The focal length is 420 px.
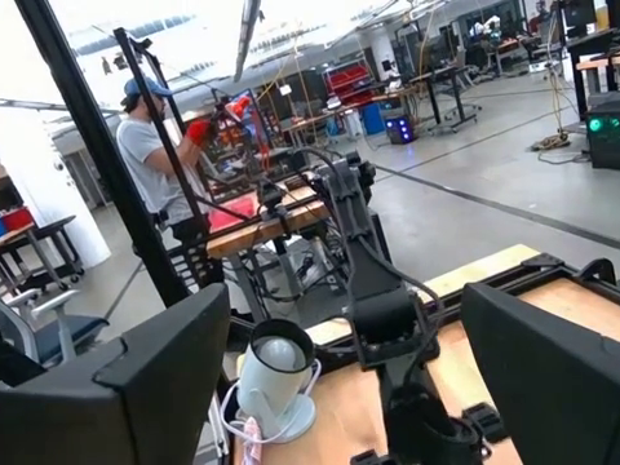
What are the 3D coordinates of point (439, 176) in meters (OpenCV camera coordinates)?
(1.455, -0.631, 4.697)

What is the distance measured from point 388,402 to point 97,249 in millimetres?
6096

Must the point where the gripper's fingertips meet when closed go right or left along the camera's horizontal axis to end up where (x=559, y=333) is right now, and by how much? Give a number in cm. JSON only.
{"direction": "right", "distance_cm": 3.4}

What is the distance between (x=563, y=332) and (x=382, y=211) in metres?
4.278

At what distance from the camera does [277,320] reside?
0.716 m

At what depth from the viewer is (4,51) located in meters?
4.268

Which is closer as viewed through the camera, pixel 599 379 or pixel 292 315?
pixel 599 379

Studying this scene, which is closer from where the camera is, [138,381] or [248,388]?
[138,381]

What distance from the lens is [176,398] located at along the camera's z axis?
0.248ft

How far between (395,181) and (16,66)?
4.351 metres

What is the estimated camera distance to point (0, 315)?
7.370ft

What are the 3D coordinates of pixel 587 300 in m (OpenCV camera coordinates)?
(0.511, 0.125, 0.767)

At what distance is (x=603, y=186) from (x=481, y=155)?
72.29 inches

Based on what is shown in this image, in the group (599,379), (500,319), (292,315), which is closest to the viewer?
(599,379)

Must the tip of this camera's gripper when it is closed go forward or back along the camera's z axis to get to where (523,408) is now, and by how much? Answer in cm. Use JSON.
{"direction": "back", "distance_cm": 2.7}

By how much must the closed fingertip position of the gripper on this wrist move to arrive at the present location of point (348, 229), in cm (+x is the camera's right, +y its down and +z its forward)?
(3.5, -2.2, 40.1)

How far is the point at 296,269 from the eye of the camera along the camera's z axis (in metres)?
3.239

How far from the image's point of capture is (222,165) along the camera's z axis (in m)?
3.030

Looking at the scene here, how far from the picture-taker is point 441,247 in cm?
310.9

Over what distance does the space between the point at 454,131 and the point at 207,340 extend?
6.560 m

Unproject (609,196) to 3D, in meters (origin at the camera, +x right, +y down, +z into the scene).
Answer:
(2.118, -0.251, 2.939)

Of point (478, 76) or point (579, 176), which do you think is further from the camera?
point (478, 76)

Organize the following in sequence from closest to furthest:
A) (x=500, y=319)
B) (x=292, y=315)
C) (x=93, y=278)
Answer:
1. (x=500, y=319)
2. (x=292, y=315)
3. (x=93, y=278)

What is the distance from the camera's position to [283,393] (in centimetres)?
66.4

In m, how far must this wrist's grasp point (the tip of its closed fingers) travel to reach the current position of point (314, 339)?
0.867

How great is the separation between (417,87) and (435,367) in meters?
5.740

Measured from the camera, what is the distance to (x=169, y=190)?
93.50 inches
